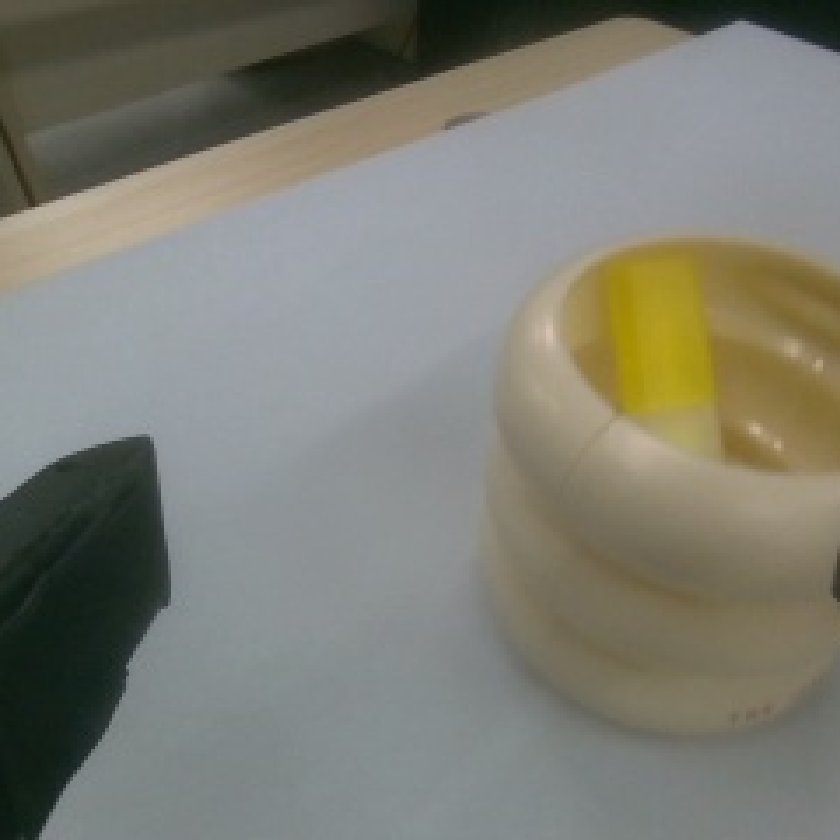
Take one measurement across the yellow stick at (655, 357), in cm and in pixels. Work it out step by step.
True size: about 2.6 cm
Edges: (614, 362), (711, 352)
Apparent size = sqrt((711 - 614)^2 + (362 - 352)^2) = 98 px
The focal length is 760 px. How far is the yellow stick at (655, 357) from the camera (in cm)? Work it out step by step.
Depth = focal length * true size / apparent size = 760 * 2.6 / 98 = 20.2 cm
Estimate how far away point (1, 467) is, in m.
0.261
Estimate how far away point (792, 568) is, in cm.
14.0
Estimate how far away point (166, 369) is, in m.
0.296
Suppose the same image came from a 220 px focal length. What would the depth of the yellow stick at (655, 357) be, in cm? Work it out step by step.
Depth = focal length * true size / apparent size = 220 * 2.6 / 98 = 5.8 cm
